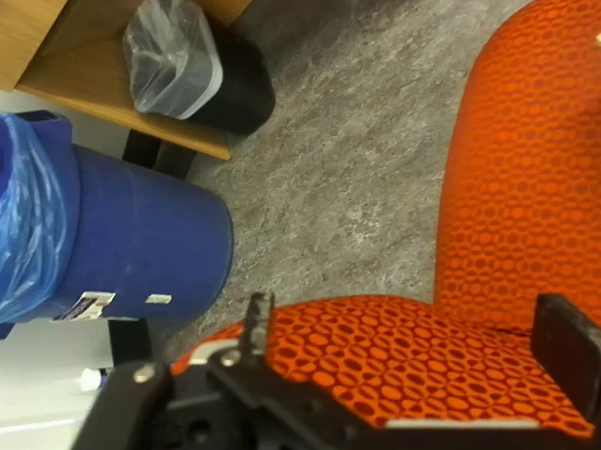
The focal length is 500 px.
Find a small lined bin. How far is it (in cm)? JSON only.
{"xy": [235, 84], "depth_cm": 144.5}
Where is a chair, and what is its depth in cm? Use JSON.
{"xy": [521, 224], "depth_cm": 52.9}
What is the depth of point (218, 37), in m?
1.447
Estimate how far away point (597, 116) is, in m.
0.502
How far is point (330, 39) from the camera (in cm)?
146.2
